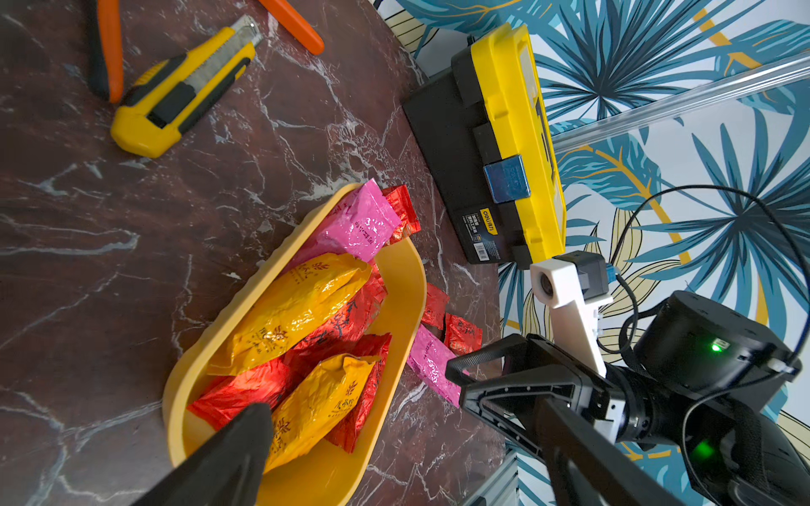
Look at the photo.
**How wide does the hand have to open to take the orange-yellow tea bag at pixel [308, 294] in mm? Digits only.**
39

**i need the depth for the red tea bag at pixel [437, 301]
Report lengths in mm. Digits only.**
437

